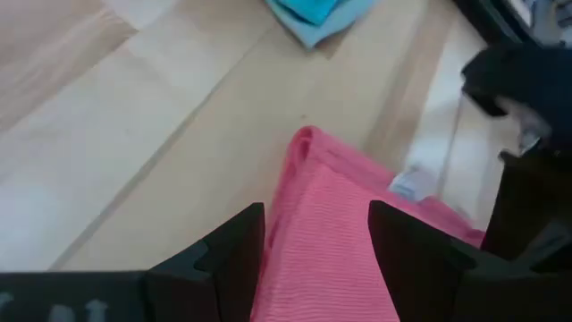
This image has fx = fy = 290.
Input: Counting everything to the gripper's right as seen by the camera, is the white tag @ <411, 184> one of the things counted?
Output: yes
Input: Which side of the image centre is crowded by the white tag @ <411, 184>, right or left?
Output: right
